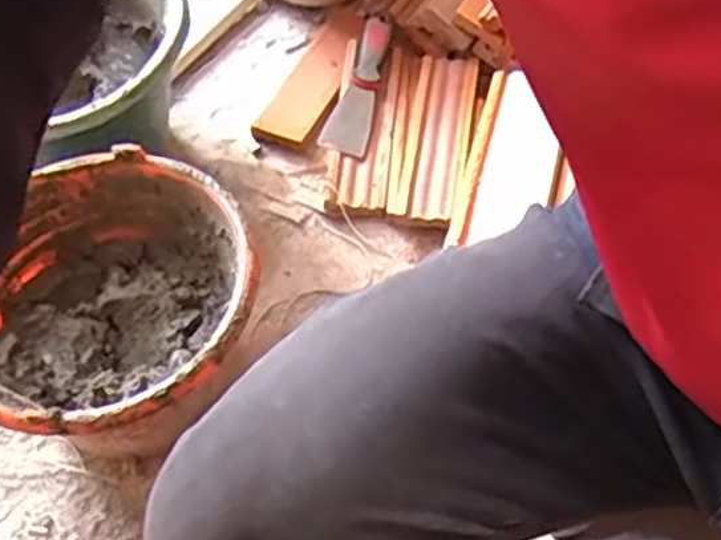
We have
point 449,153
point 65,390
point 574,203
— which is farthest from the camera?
point 449,153

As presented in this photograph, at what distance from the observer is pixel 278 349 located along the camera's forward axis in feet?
1.60

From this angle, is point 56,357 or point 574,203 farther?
point 56,357

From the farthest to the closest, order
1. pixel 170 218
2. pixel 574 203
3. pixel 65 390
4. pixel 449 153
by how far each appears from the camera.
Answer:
pixel 449 153
pixel 170 218
pixel 65 390
pixel 574 203

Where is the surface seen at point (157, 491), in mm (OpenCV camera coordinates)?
(-107, 117, 451)

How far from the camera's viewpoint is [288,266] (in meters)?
0.82

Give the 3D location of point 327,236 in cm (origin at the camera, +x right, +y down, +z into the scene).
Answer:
(-3.3, -3.3, 84.0)

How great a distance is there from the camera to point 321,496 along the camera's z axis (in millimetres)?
425

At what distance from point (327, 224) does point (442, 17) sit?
0.27 meters

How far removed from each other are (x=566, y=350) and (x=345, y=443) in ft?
0.40

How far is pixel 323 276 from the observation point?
81.0 cm

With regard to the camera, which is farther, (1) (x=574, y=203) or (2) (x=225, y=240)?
(2) (x=225, y=240)

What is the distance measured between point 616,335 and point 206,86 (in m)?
0.65

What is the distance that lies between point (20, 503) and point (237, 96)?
1.581 ft

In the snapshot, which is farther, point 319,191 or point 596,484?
point 319,191

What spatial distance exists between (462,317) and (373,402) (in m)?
0.07

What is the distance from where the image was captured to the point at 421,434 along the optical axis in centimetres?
43.0

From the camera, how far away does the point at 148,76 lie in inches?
28.62

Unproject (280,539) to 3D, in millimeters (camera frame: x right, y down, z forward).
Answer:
(-40, 135, 426)

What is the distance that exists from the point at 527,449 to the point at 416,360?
0.241 ft

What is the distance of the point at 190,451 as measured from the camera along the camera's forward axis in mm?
452

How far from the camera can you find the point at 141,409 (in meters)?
0.57

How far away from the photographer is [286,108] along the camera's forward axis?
0.92 meters
